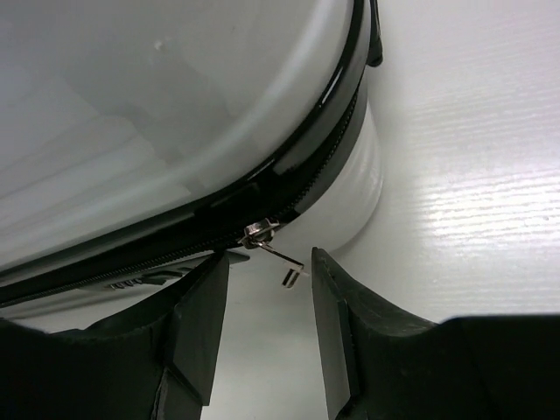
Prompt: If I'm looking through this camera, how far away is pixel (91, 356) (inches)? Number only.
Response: 1.9

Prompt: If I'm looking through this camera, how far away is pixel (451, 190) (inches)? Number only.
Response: 8.4

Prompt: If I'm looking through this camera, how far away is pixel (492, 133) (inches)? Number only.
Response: 8.4

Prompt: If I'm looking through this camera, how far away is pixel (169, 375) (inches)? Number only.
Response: 2.7

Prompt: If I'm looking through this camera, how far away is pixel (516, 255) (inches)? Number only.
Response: 7.6

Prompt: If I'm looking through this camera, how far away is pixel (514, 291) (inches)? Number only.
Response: 7.5

